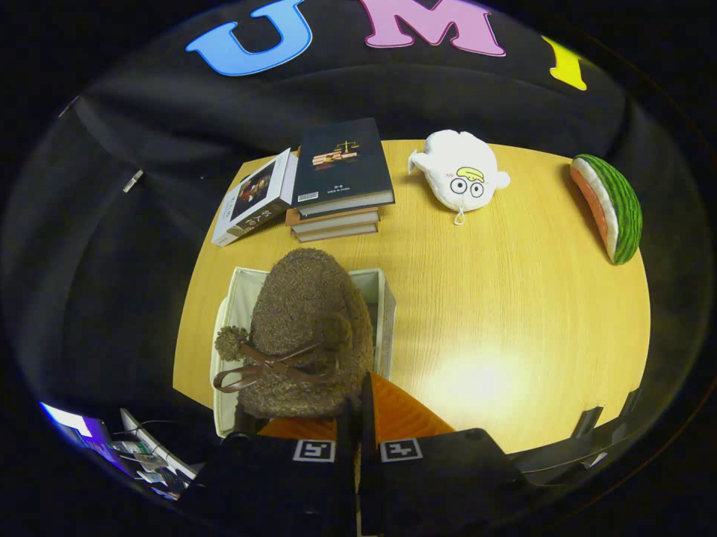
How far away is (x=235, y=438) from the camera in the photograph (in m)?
0.059

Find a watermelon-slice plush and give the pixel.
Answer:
(611, 209)

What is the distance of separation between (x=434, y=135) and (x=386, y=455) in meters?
0.540

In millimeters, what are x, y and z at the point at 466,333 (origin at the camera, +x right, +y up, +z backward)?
(176, -120, -358)

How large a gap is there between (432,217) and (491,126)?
447 millimetres

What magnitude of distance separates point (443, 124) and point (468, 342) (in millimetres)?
659

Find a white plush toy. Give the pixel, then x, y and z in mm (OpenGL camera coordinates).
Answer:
(462, 179), at (181, 180, -375)

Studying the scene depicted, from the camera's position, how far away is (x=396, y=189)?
508 mm

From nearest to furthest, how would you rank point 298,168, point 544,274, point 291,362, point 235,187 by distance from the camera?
point 291,362, point 544,274, point 298,168, point 235,187

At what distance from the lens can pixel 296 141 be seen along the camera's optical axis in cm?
67.2

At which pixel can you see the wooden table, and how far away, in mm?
(515, 321), 342 mm

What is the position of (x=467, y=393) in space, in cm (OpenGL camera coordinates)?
(17.6, -22.8, -31.6)

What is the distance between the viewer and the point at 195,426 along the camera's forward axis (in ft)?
2.152

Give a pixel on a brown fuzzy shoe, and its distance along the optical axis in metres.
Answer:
(306,328), 0.127 metres

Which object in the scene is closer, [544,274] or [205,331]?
[544,274]

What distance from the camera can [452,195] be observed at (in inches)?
15.63

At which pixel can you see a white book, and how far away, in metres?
[254,198], 0.475 metres

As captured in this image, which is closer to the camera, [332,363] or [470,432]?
[470,432]

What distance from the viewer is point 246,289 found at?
0.313 metres

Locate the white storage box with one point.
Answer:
(385, 298)

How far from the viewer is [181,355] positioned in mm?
467

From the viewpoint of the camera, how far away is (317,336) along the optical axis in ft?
0.403

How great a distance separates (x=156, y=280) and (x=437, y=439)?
105.7cm
